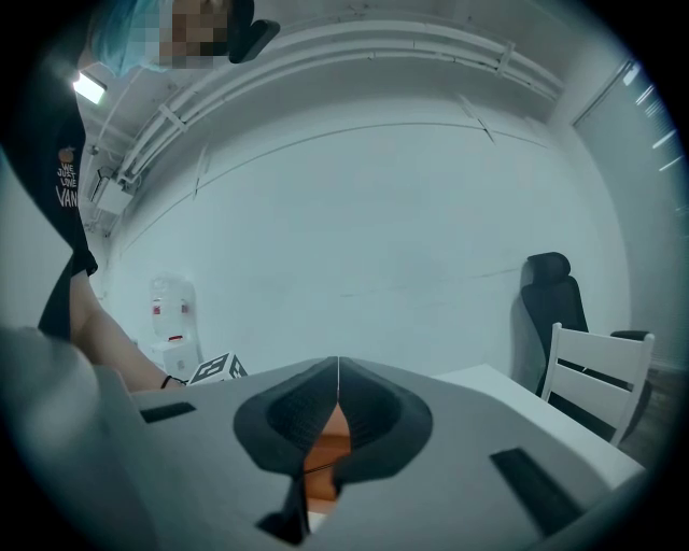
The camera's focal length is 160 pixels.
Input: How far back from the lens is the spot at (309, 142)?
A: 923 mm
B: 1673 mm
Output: A: 923 mm
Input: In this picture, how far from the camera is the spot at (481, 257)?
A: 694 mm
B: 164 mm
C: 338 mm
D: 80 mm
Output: A: 694 mm
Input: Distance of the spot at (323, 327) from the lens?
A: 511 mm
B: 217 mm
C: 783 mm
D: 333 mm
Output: C: 783 mm
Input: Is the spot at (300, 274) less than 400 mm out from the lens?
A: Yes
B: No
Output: B: No
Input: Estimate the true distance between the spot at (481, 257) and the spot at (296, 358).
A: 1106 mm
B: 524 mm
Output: A: 1106 mm
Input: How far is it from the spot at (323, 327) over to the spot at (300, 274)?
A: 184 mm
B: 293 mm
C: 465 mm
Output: B: 293 mm
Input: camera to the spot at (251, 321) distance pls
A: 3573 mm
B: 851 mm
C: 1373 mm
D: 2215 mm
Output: B: 851 mm
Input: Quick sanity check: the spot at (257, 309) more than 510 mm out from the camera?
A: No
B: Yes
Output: B: Yes
